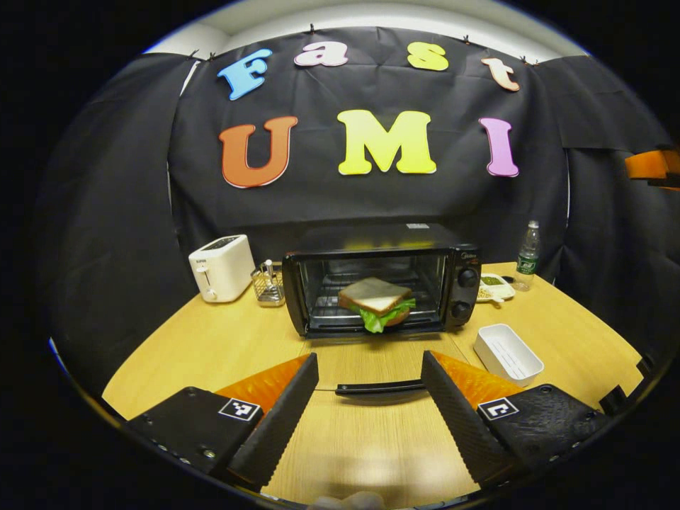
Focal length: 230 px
Q1. So how far is the electric oven at [375, 238] from the point at [317, 100], in cm?
A1. 64.3 cm

Q2. Give the pixel coordinates of a bottle.
A2. [527, 266]

Q3. Camera-wise, the desk at [205, 347] or the point at [420, 365], which is closer?
A3. the point at [420, 365]

Q4. Does this frame include the toaster?
A4. yes

Q5. the depth at the point at [440, 148], in cm?
A5. 63.7 cm

